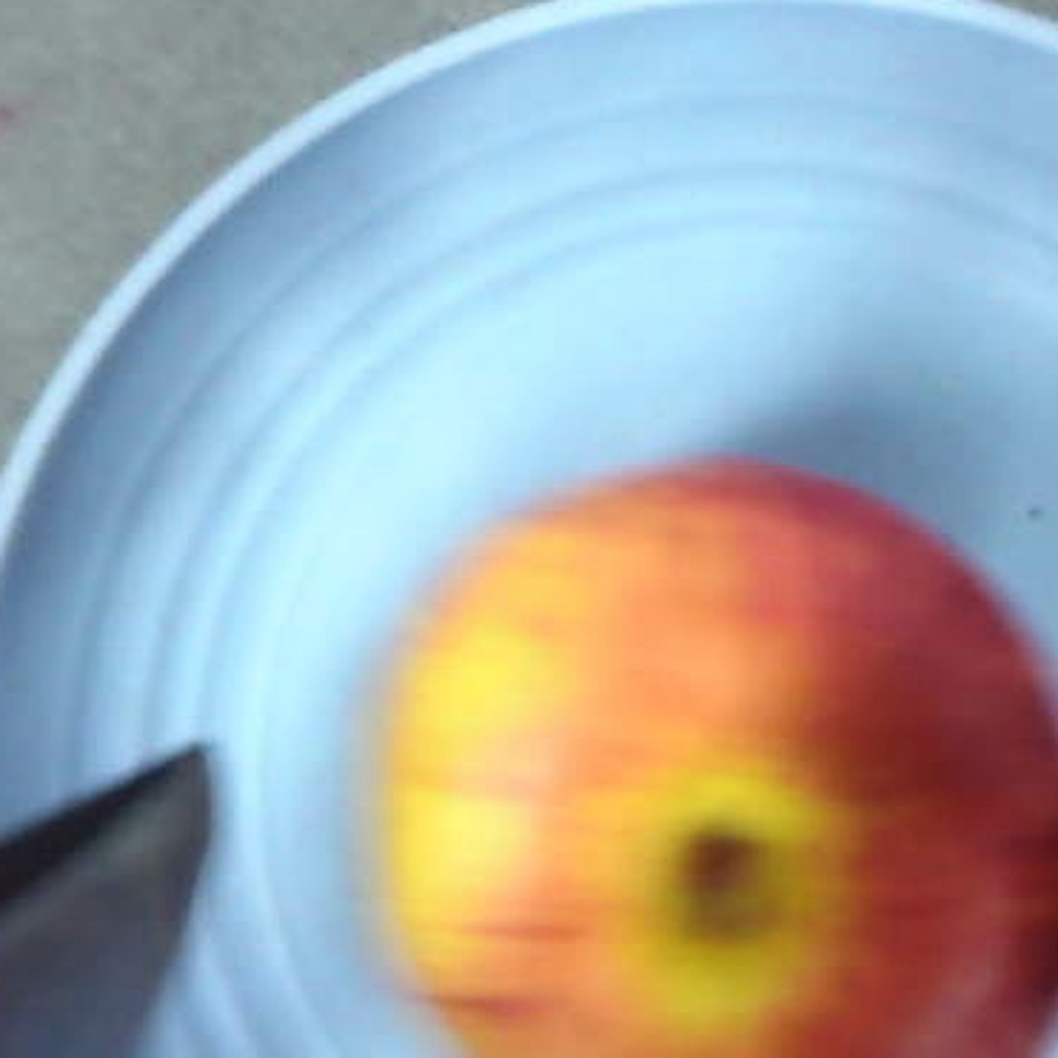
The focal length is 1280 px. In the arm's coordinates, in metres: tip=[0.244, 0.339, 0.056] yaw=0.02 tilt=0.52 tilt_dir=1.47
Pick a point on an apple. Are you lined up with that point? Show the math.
Apple: pixel (742, 788)
Going straight down, the gripper lands at: (666, 777)
Error right in the picture ~ 0.004 m
Error up in the picture ~ 0.000 m
Picture right, in the arm's axes = (cos(yaw), sin(yaw)) = (cos(0.02), sin(0.02)) = (1.000, 0.020)
Picture up, in the arm's axes = (-sin(yaw), cos(yaw)) = (-0.020, 1.000)
Move = error right * picture right + error up * picture up = 0.004 * (1.000, 0.020) + 0.000 * (-0.020, 1.000) = (0.004, 0.000) m
Target = tip + move = (0.244, 0.339) + (0.004, 0.000) = (0.248, 0.339) m
Distance to move = sqrt(0.004**2 + 0.000**2) = 0.004 m
Lined up (within 0.02 m)? 0.004 < 0.02, so yes
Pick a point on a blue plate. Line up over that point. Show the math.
Blue plate: pixel (908, 240)
Going straight down, the gripper lands at: (666, 777)
Error right in the picture ~ 0.035 m
Error up in the picture ~ 0.072 m
Picture right, in the arm's axes = (cos(yaw), sin(yaw)) = (cos(0.02), sin(0.02)) = (1.000, 0.020)
Picture up, in the arm's axes = (-sin(yaw), cos(yaw)) = (-0.020, 1.000)
Move = error right * picture right + error up * picture up = 0.035 * (1.000, 0.020) + 0.072 * (-0.020, 1.000) = (0.034, 0.073) m
Target = tip + move = (0.244, 0.339) + (0.034, 0.073) = (0.278, 0.412) m
Distance to move = sqrt(0.034**2 + 0.073**2) = 0.081 m
Lined up to begin with (within 0.02 m)? 0.081 >= 0.02, so no
